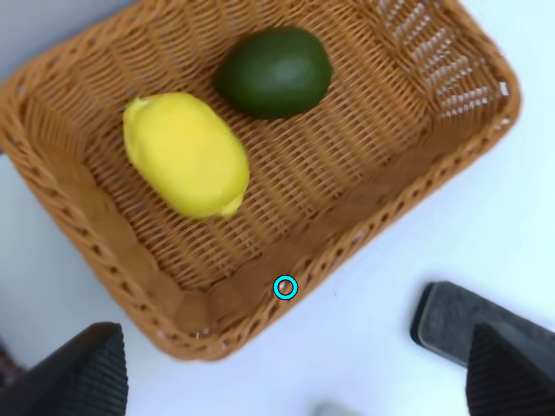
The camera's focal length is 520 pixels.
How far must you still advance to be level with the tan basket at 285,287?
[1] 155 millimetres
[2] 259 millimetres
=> [1] 155 millimetres
